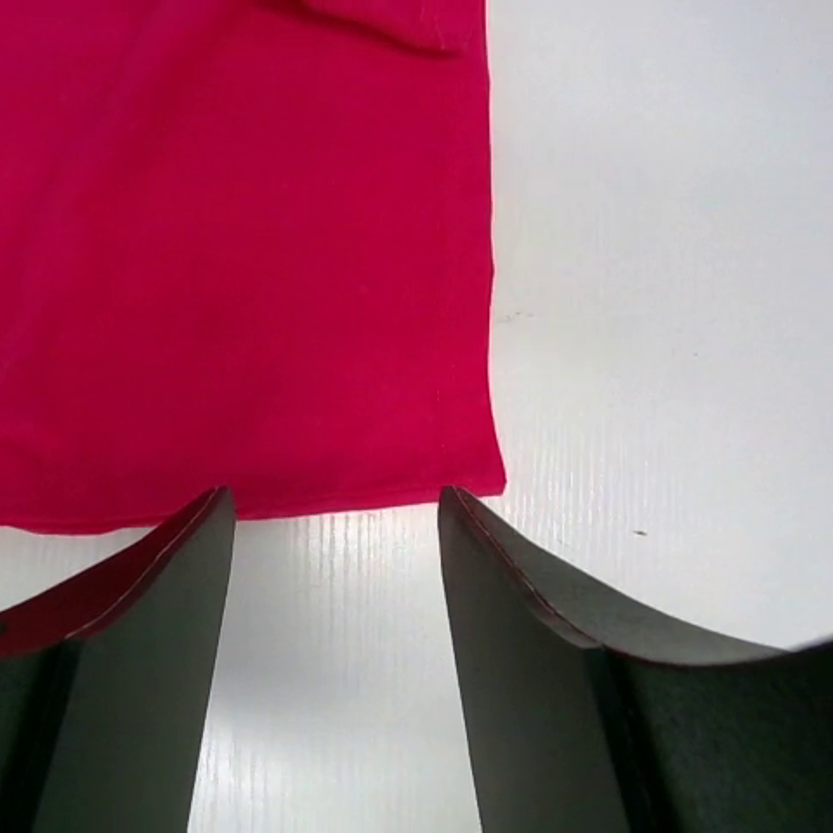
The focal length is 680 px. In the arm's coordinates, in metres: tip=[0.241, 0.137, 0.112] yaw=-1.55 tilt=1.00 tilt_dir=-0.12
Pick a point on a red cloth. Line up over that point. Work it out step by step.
Red cloth: pixel (125, 255)
Going straight down, the gripper lands at: (279, 502)
Offset right in the image ≈ -0.056 m
Offset up in the image ≈ 0.088 m
Image right, in the arm's axes = (cos(yaw), sin(yaw)) = (cos(-1.55), sin(-1.55)) = (0.021, -1.000)
Image up, in the arm's axes = (-sin(yaw), cos(yaw)) = (1.000, 0.021)
Move = offset right * image right + offset up * image up = -0.056 * (0.021, -1.000) + 0.088 * (1.000, 0.021) = (0.087, 0.058) m
Target = tip + move = (0.241, 0.137) + (0.087, 0.058) = (0.328, 0.195) m
Length of the move = sqrt(0.087^2 + 0.058^2) = 0.105 m
Lined up already (within 0.02 m)? 0.105 >= 0.02, so no
